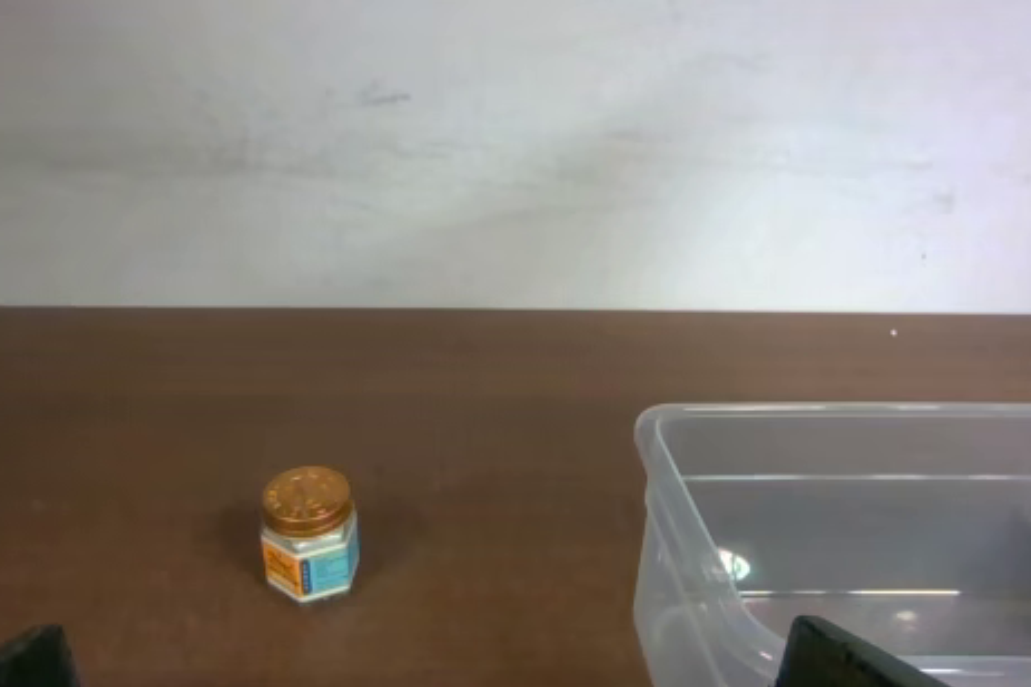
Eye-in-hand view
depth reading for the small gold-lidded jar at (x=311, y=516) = 0.32 m
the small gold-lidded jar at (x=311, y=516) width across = 0.04 m
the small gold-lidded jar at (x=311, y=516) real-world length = 0.06 m
